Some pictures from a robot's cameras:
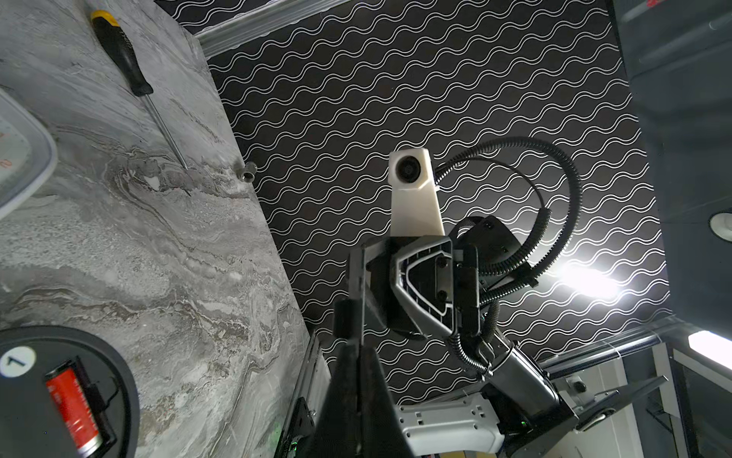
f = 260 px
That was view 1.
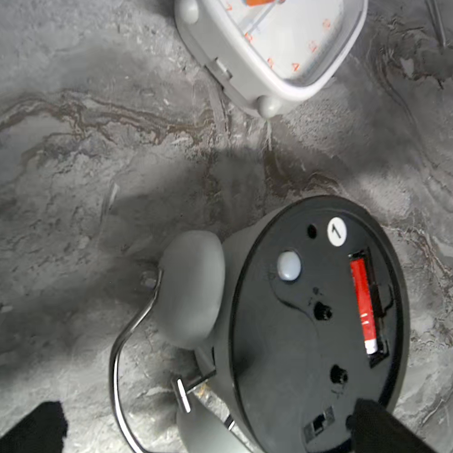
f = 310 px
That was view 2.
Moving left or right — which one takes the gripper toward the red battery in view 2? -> right
